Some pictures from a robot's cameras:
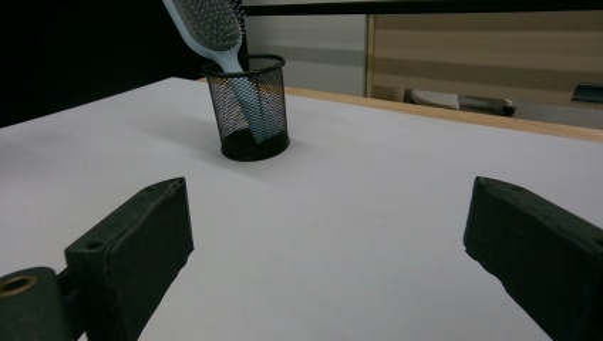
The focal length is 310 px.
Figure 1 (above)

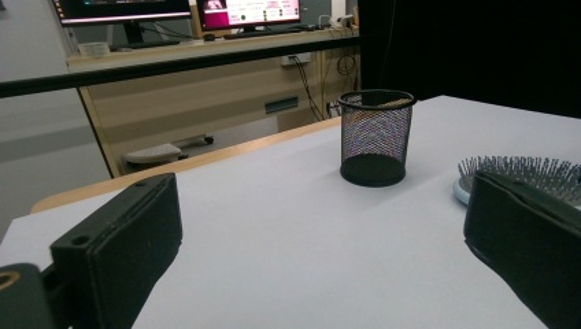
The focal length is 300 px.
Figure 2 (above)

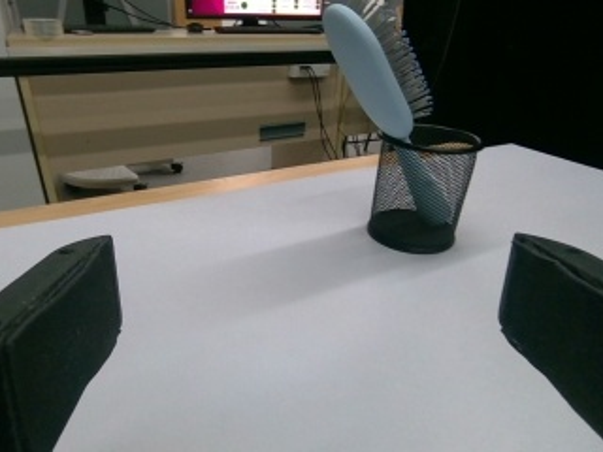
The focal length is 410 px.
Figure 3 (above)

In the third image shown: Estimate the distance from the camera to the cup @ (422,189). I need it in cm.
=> The cup @ (422,189) lies at roughly 35.7 cm from the camera.
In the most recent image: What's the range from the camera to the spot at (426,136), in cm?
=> The spot at (426,136) appears at a camera distance of 40.3 cm.
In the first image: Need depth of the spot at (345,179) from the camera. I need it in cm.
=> Looking through the camera, the spot at (345,179) is about 30.1 cm away.
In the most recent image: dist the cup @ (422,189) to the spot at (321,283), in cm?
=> Going straight from the cup @ (422,189) to the spot at (321,283) covers 11.9 cm.
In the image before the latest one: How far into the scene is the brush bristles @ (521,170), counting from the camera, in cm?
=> The camera is separated from the brush bristles @ (521,170) by 32.2 cm.
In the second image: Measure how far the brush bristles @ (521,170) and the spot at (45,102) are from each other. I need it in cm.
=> The vector from the brush bristles @ (521,170) to the spot at (45,102) has a length of 144.0 cm.
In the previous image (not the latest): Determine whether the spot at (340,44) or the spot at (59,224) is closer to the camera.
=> Of the spot at (59,224) and the spot at (340,44), the one nearer the lens is the spot at (59,224).
